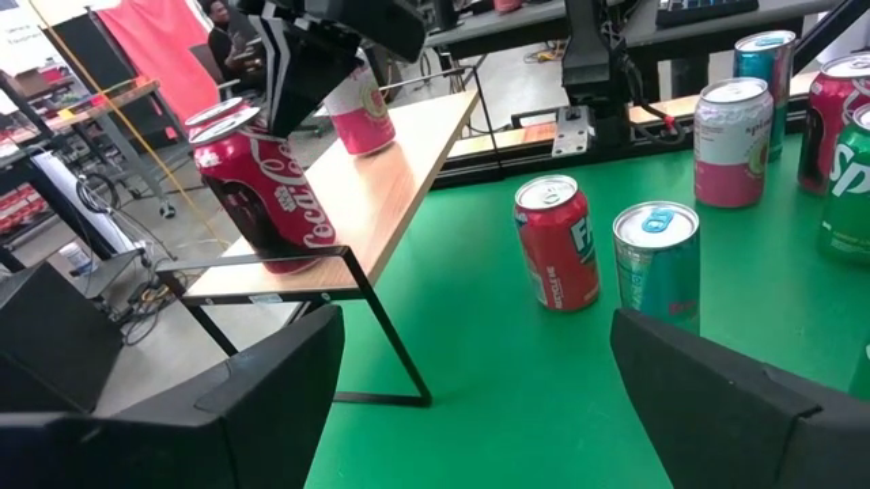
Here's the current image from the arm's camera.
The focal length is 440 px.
> Must the end effector translate rightward to align with the cola can at pixel (x=265, y=184)?
1. No 2. Yes
1. No
> How much distance separates the camera from the cola can at pixel (x=265, y=184)?
1. 7.1 inches 2. 12.1 inches
2. 12.1 inches
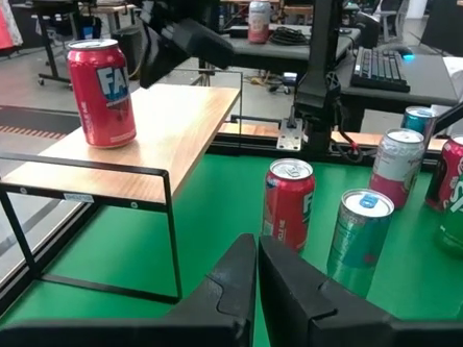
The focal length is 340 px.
> Must the end effector translate rightward to align with the red canned beverage at pixel (x=100, y=94)?
1. Yes 2. No
2. No
> How much distance separates the camera from the red canned beverage at pixel (x=100, y=94)?
1. 15.1 inches 2. 7.6 inches 3. 3.8 inches 4. 30.1 inches
1. 15.1 inches
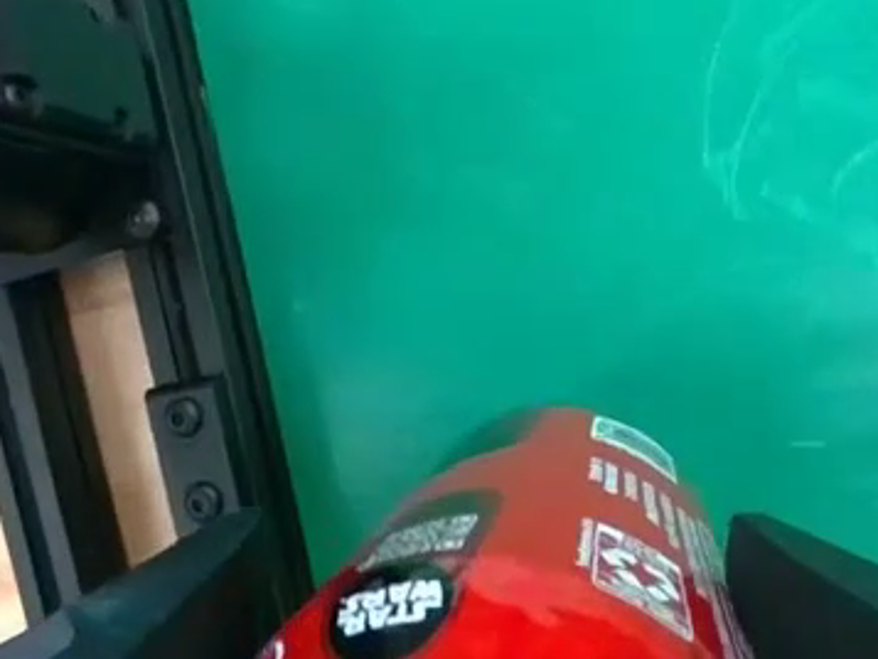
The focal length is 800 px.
> Must the end effector translate rightward to align with the black rail at pixel (x=210, y=377)?
1. Yes 2. No
2. No
> How much distance separates the camera from the black rail at pixel (x=210, y=377)?
1. 11.8 inches 2. 33.6 inches 3. 19.9 inches 4. 7.0 inches
4. 7.0 inches
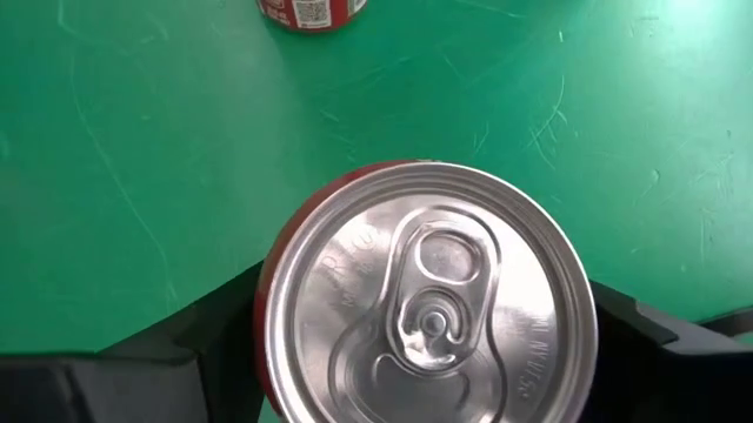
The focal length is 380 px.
> How much distance separates the camera from the red can at pixel (x=426, y=307)?
1. 2.5 inches 2. 5.3 inches
1. 2.5 inches
